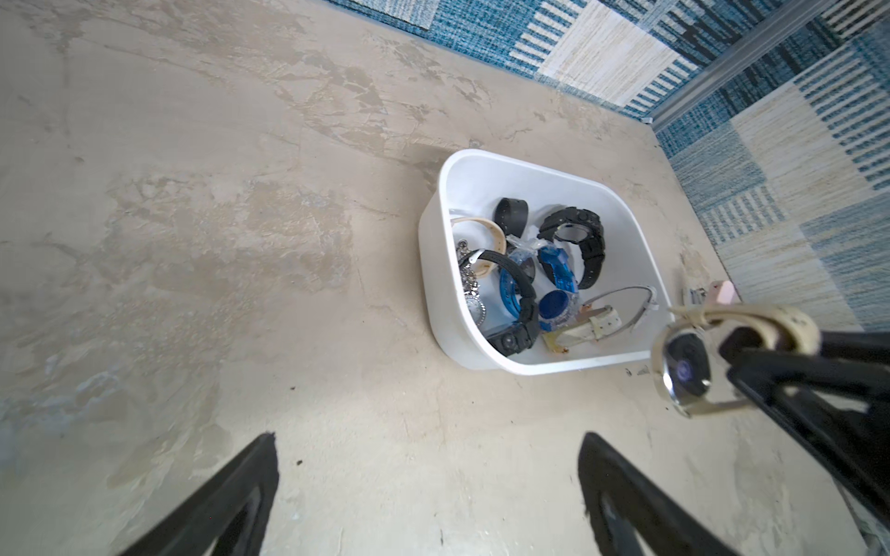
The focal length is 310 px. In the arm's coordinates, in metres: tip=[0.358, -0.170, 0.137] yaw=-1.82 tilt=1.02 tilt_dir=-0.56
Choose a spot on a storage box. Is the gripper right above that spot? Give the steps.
Storage box: pixel (480, 176)
Where the gripper would land: (342, 444)
Gap right in the picture ≈ 0.083 m
Gap up in the picture ≈ 0.193 m
Picture right, in the arm's axes = (cos(yaw), sin(yaw)) = (cos(-1.82), sin(-1.82)) = (-0.247, -0.969)
Picture up, in the arm's axes = (-sin(yaw), cos(yaw)) = (0.969, -0.247)
Move = gap right · picture right + gap up · picture up = 0.083 · (-0.247, -0.969) + 0.193 · (0.969, -0.247) = (0.167, -0.128) m
Goal = tip + move = (0.358, -0.170) + (0.167, -0.128) = (0.525, -0.298) m
Distance to move = √(0.167² + (-0.128)²) = 0.210 m
Lined up (within 0.02 m)? 0.210 ≥ 0.02, so no
